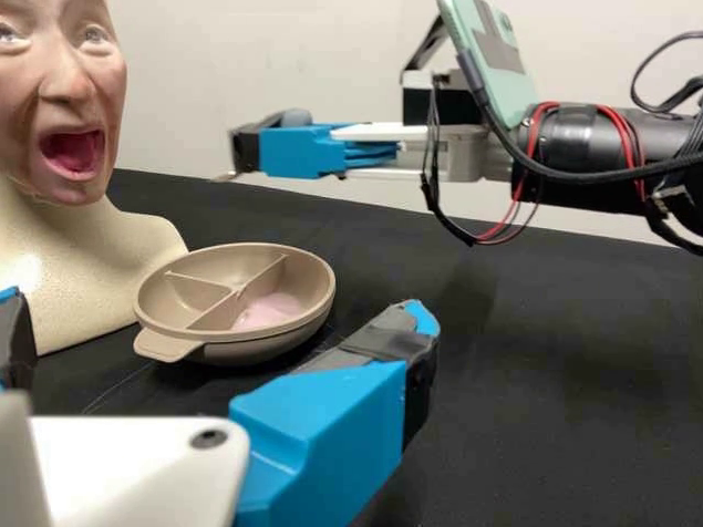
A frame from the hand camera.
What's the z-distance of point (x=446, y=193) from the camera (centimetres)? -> 65.1
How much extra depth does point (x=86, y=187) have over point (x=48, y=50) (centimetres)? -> 5.0
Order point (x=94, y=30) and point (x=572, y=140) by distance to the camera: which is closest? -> point (x=572, y=140)
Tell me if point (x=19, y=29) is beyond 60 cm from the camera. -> no
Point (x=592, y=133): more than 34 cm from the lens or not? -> no
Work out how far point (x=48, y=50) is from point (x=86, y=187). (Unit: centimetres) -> 8.4
